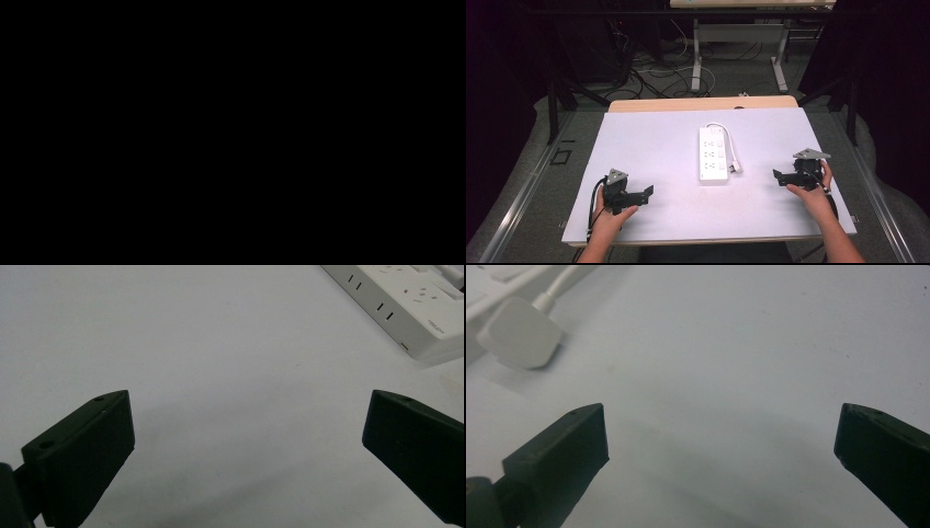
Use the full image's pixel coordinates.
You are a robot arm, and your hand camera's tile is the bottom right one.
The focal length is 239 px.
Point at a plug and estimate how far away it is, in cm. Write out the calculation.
Position in the image: (519, 333)
Endpoints: (501, 361), (541, 312)
Size in pixels = sqrt((541 - 501)^2 + (361 - 312)^2) = 63 px
Actual size ≈ 4.0 cm
Depth = focal length * actual size / size in pixels = 239 * 4.0 / 63 = 15.2 cm
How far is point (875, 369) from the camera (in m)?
0.176
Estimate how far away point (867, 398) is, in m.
0.162
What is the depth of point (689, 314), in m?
0.202
